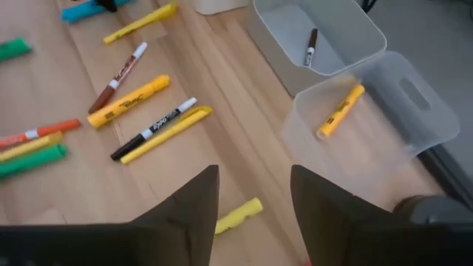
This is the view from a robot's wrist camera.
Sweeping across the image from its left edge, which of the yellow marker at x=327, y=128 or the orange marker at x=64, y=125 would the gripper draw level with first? the orange marker
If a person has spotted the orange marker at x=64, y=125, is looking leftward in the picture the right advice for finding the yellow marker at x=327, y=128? no
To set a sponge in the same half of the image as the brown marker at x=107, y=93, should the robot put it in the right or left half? left
